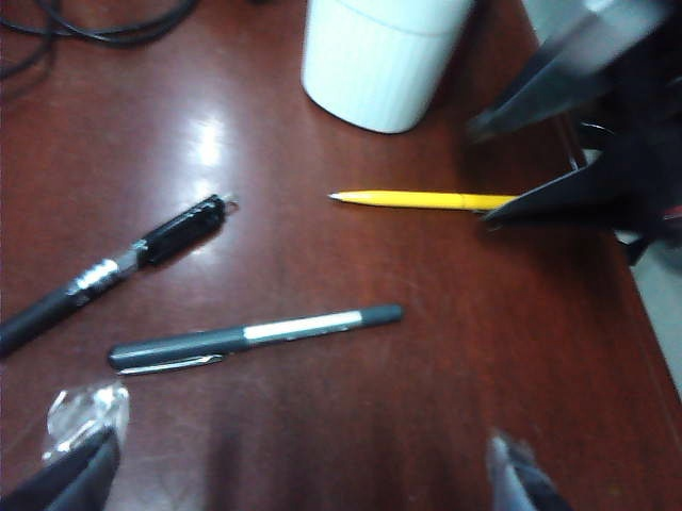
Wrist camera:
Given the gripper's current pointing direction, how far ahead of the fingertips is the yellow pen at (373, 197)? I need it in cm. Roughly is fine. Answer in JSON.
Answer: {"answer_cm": 20}
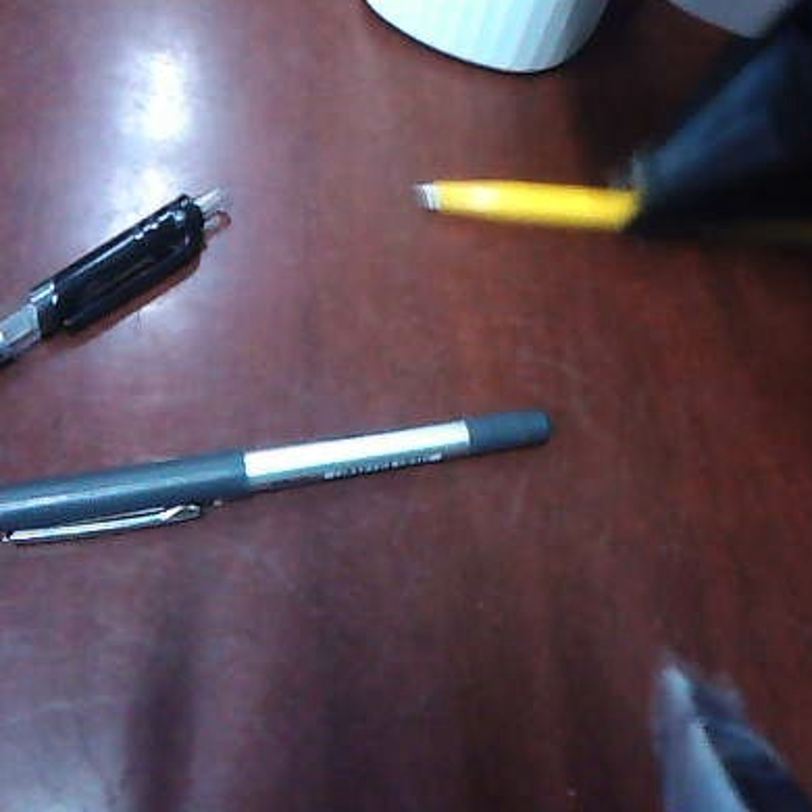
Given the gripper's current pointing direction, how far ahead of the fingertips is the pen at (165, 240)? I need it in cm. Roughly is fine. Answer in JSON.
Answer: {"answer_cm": 17}
